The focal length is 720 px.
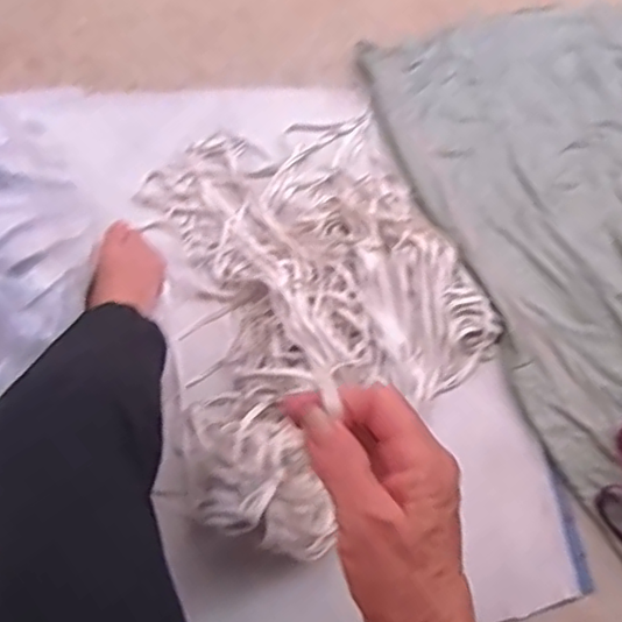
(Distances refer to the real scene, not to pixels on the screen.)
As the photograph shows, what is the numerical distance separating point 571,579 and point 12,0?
1145 millimetres

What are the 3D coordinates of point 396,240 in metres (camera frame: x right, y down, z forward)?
(0.112, -0.094, 0.948)

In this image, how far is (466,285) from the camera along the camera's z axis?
94.6 cm

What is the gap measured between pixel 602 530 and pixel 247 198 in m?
0.610

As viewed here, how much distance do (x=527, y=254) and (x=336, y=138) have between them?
32.4 centimetres

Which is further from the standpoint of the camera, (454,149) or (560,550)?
(454,149)

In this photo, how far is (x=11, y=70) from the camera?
1076 mm

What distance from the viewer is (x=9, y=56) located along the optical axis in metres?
1.079

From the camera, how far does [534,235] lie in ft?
3.334

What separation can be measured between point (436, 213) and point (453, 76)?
26.3cm

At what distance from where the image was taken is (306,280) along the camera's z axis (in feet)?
3.013

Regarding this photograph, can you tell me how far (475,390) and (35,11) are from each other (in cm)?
88.9

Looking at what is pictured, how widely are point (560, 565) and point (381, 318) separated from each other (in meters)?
0.343

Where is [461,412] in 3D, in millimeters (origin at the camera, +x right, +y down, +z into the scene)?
(185, 122, 911)

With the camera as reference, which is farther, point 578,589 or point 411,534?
point 578,589

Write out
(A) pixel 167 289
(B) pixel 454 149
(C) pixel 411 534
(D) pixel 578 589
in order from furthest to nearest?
(B) pixel 454 149 → (A) pixel 167 289 → (D) pixel 578 589 → (C) pixel 411 534

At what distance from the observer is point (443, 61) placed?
3.705 ft

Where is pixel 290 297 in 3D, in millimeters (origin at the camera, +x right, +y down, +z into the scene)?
(-25, -19, 903)

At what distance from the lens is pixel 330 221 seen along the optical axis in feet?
3.205

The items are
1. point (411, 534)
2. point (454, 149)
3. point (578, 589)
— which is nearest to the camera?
point (411, 534)

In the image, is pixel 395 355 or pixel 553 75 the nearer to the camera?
pixel 395 355

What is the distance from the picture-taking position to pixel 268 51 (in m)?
1.131

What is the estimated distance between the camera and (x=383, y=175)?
1.043 metres
